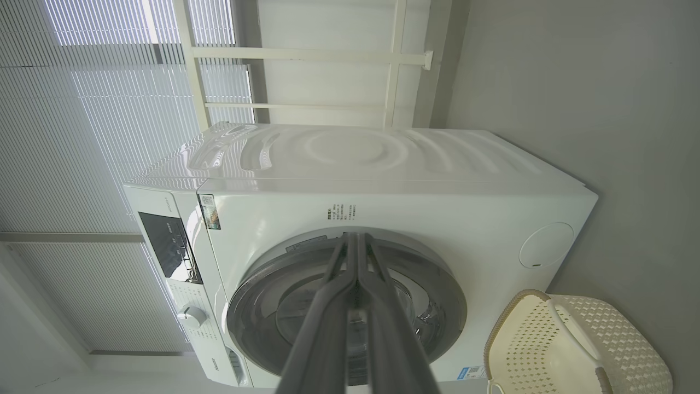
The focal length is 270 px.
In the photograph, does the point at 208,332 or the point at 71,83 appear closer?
the point at 208,332

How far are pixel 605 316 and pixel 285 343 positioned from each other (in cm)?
60.4

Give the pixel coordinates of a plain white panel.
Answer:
(328, 82)

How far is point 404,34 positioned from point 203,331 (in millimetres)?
1351

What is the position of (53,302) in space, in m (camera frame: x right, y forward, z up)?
(-2.246, 1.948, -0.646)

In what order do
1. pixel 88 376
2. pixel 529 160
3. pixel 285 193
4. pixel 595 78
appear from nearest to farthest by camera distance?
pixel 285 193, pixel 595 78, pixel 529 160, pixel 88 376

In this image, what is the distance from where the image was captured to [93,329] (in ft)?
7.11

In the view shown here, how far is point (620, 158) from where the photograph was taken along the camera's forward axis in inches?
17.48

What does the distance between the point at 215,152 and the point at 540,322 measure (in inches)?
29.92

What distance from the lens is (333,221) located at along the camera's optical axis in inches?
18.05

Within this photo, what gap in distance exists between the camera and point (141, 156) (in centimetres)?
149.5

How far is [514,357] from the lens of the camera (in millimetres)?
603

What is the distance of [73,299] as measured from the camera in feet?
6.49

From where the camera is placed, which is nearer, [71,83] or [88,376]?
[71,83]

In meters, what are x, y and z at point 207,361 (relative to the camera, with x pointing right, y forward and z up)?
(-0.365, 0.686, -0.371)

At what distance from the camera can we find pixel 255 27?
1.16 meters

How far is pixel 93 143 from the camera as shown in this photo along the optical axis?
1447 millimetres

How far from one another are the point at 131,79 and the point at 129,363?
2.25m
